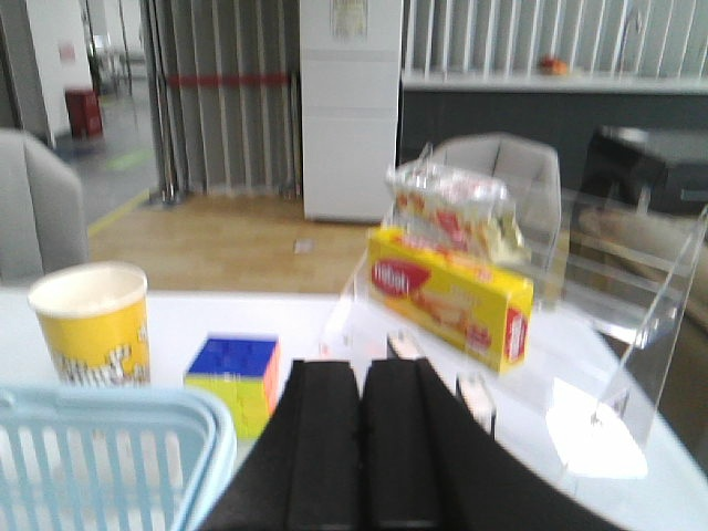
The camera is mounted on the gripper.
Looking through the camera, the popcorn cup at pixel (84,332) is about 56.0 centimetres away.
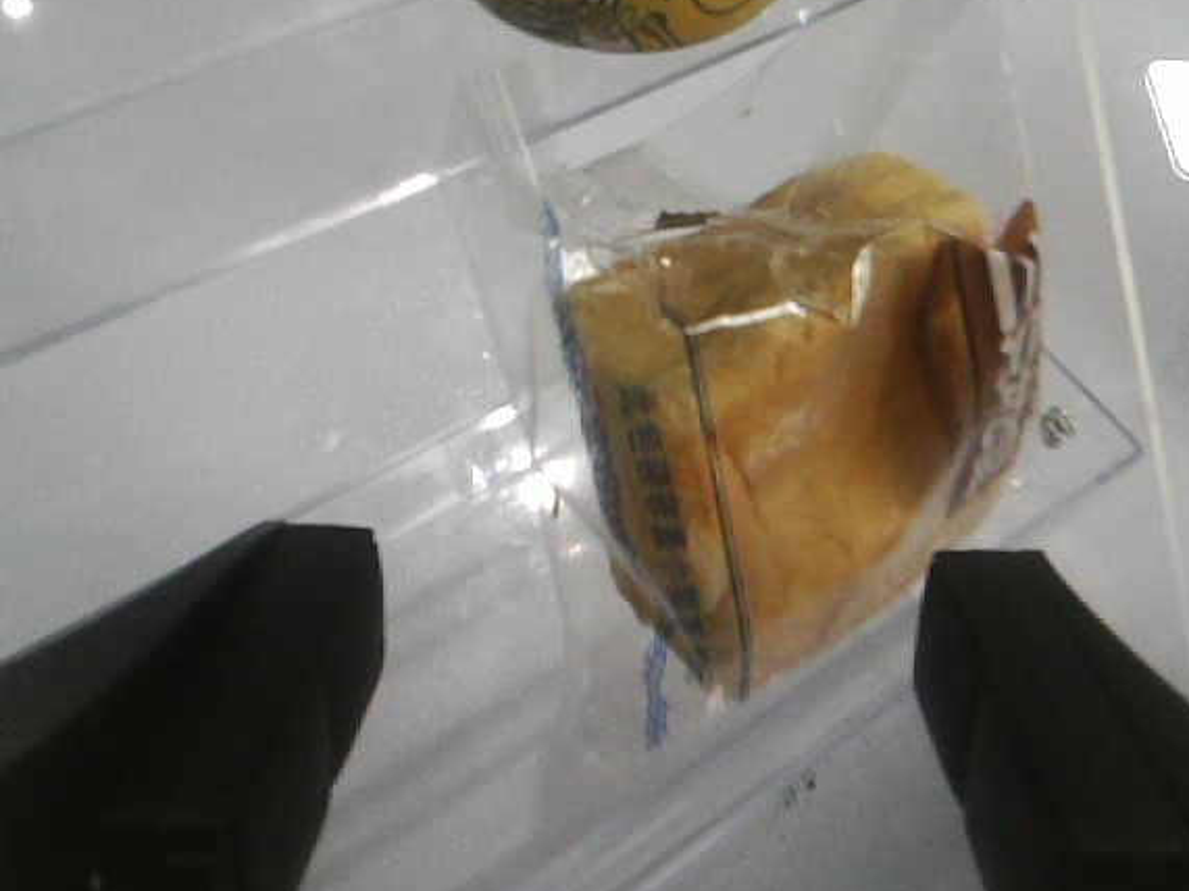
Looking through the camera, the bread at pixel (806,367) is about 15.6 centimetres away.
